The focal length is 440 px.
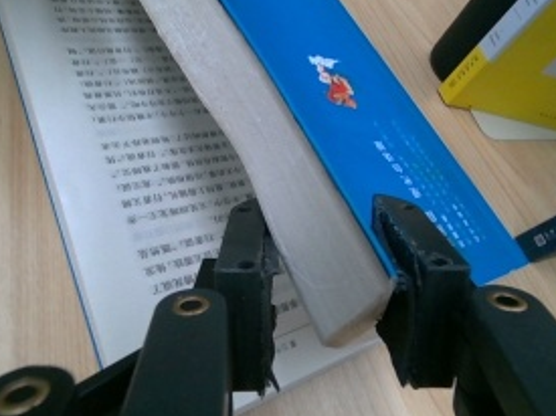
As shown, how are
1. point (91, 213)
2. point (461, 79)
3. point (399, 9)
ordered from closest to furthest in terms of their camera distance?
point (91, 213), point (461, 79), point (399, 9)

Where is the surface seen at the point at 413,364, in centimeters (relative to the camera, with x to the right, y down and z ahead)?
(2.4, 2.8, 7.8)

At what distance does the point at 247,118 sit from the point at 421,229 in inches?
1.87

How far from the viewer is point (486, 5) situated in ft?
0.839

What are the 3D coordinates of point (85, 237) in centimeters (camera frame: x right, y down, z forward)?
(-7.0, 1.1, 16.1)

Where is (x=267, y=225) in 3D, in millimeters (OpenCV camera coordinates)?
(-2, 4, 94)

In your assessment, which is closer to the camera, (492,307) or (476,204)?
(492,307)

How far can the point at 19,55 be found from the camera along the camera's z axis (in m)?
0.191

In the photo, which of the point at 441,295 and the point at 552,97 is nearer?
the point at 441,295

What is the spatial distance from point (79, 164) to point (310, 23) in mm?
135

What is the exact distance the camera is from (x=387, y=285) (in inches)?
3.33

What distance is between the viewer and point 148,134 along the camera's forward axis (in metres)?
0.192

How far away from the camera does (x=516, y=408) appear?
0.055m

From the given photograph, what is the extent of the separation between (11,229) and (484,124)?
26.9 centimetres

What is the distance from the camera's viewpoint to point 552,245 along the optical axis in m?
0.216

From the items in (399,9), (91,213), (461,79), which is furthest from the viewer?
(399,9)

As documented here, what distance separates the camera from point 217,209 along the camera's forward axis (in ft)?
0.599

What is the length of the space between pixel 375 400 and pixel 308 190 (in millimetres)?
107

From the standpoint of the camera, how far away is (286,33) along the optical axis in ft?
0.700

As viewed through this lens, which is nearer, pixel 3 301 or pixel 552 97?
pixel 3 301

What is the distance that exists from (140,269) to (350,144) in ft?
0.316

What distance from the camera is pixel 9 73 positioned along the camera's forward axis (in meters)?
0.188

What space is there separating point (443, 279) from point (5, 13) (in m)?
0.223
